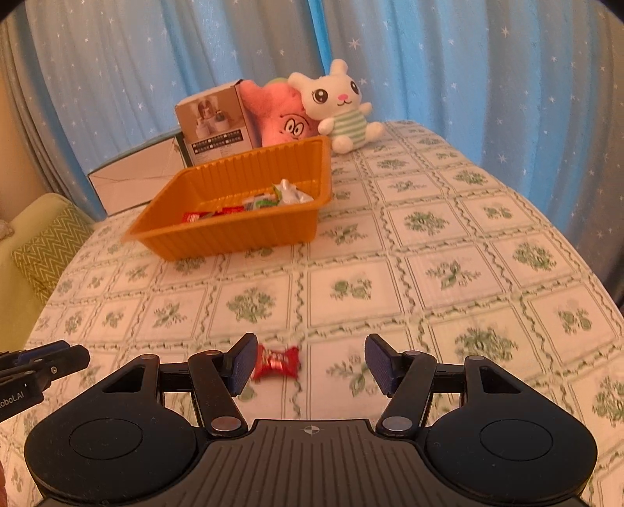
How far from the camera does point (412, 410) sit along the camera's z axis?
0.061 m

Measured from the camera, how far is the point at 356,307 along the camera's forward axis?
25.8 cm

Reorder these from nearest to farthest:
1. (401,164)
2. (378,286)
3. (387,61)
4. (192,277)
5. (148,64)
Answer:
1. (378,286)
2. (192,277)
3. (401,164)
4. (387,61)
5. (148,64)

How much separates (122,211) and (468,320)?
720 millimetres

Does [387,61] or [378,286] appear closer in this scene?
[378,286]

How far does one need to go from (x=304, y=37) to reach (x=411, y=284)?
0.639 metres

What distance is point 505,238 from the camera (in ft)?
0.905

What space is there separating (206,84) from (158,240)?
2.276ft

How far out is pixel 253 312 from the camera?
279 mm

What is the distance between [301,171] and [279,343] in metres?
0.299

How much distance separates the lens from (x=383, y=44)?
20.70 inches

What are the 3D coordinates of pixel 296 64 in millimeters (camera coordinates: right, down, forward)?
(-36, -501, 585)

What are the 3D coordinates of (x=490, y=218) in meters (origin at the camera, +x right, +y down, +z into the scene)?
(0.220, -0.063, 0.308)

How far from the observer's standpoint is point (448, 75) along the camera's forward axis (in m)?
0.578

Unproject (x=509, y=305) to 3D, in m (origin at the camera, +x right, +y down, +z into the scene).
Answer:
(0.176, 0.032, 0.216)

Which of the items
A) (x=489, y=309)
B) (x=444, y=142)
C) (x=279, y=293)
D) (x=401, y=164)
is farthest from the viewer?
(x=444, y=142)

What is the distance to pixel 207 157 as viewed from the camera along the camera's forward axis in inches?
21.62

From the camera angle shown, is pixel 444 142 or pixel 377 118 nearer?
pixel 444 142

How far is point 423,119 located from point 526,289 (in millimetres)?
645

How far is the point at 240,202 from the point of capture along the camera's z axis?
453 millimetres

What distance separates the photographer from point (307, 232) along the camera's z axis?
326 mm

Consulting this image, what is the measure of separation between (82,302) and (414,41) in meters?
0.911

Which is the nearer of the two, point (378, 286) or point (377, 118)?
point (378, 286)
